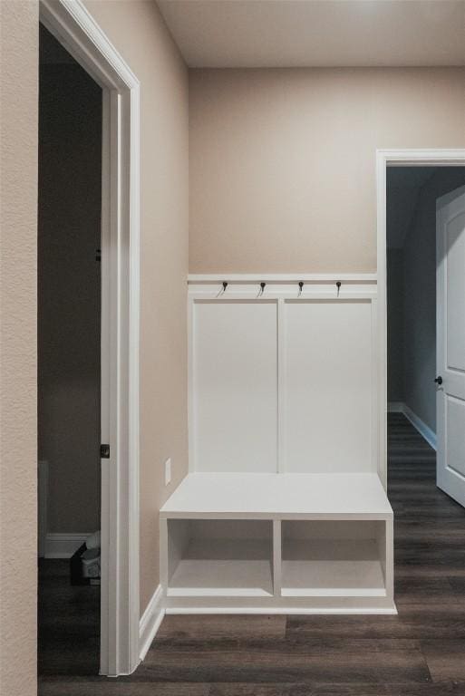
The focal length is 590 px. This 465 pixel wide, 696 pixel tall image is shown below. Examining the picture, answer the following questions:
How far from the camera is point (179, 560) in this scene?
115 inches

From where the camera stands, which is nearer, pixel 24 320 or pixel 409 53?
pixel 24 320

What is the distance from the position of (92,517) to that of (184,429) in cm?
73

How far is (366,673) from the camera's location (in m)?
2.12

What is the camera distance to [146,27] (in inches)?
94.0

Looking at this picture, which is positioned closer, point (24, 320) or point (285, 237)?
point (24, 320)

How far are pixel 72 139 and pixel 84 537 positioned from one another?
2198 mm

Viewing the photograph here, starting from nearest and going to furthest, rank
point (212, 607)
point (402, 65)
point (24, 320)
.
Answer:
point (24, 320), point (212, 607), point (402, 65)

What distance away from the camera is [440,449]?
4.31 metres

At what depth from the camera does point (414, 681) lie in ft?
6.81

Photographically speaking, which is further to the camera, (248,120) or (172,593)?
(248,120)

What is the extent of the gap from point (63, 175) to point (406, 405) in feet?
21.1

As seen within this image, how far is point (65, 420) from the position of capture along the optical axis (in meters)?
3.29

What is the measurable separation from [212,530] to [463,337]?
206 centimetres

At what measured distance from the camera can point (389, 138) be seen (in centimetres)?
323

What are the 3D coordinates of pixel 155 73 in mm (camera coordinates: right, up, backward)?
(-331, 1177, -2531)

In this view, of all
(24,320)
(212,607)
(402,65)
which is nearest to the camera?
(24,320)

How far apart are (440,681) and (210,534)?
142 cm

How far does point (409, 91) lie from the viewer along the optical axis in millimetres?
3219

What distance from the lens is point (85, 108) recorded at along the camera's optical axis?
324 cm

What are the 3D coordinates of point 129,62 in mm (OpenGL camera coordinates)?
(-376, 1037, -2146)

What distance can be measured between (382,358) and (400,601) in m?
1.21

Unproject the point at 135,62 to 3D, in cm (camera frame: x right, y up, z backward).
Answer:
(-37, 108, -223)
